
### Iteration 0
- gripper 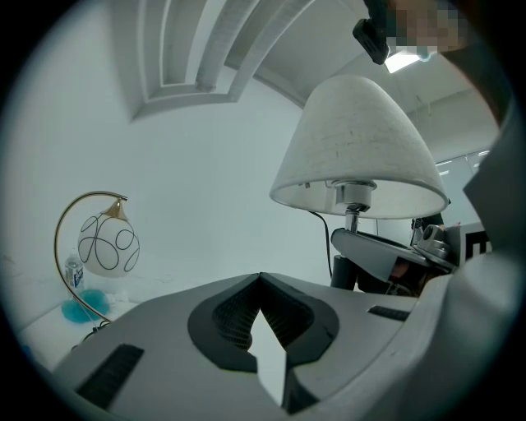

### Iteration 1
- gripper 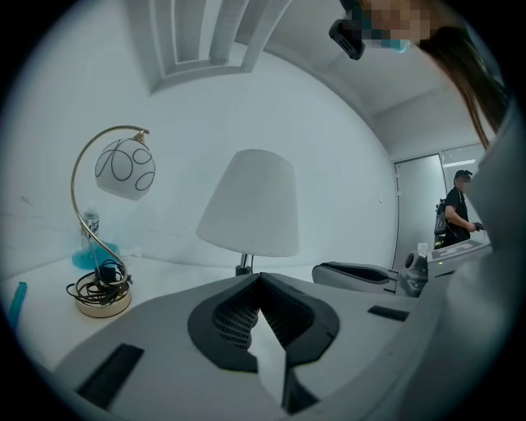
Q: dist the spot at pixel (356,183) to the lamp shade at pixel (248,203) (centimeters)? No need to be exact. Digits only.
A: 115
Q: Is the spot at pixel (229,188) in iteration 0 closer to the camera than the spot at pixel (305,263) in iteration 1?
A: yep
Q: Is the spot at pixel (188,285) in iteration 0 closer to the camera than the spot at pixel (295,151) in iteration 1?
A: yep
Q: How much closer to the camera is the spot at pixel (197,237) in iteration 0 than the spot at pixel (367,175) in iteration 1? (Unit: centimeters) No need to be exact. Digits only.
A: 55
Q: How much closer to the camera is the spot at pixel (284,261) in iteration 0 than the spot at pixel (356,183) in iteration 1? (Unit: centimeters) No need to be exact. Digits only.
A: 24
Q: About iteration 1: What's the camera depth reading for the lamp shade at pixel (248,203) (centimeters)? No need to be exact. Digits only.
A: 17
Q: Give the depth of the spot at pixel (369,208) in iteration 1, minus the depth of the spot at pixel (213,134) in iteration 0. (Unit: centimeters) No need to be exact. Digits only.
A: 46
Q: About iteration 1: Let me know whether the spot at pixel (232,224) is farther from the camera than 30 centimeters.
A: nope
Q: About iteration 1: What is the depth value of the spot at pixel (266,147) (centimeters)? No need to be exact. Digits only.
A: 60
